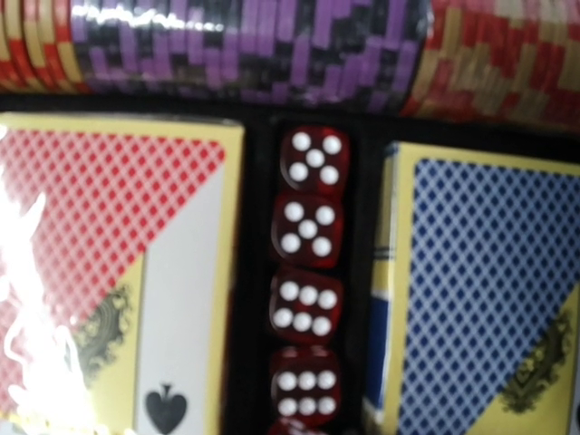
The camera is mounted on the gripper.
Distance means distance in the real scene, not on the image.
Please estimate how far the spot at pixel (x=100, y=191) lies from the spot at pixel (x=431, y=328). They're about 77 millimeters apart.
What depth would a depth sensor at the camera report for the spot at pixel (x=273, y=259)? 104 millimeters.
what depth is the spot at pixel (x=431, y=328) at About 95 millimeters from the camera.
How far away from the viewer does the spot at pixel (x=420, y=322) sit? Around 95 millimeters.
Using depth, how far is the spot at pixel (x=420, y=322) from the spot at pixel (x=398, y=267)? They're about 13 millimeters apart.
Can you tell how far the spot at pixel (x=100, y=191) is from the camera? Around 95 millimeters.
Would you say the spot at pixel (x=359, y=81) lies more than 47 millimeters from where the camera is? (Y/N) Y
Distance from the spot at pixel (x=359, y=81) to the spot at pixel (x=273, y=259)? Just about 43 millimeters.
